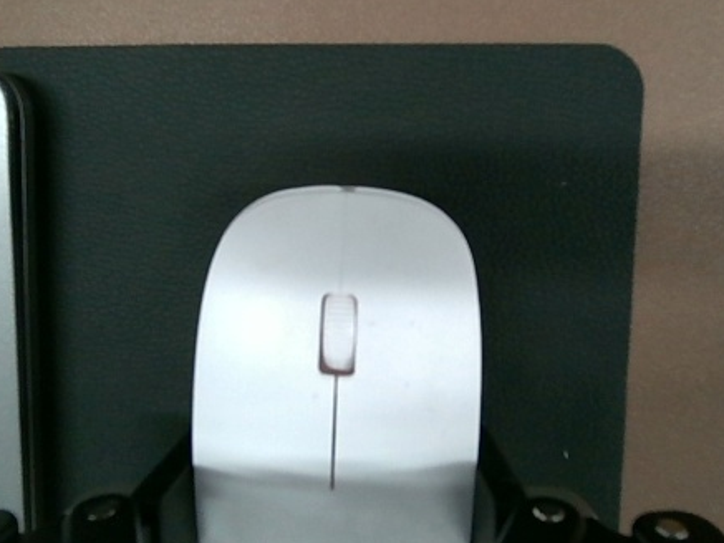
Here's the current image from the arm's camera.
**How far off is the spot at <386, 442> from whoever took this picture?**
12 centimetres

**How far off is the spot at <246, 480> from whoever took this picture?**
12 centimetres

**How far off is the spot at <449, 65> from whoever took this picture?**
15 centimetres

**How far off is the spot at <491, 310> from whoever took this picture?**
16 centimetres

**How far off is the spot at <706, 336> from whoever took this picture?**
16 centimetres

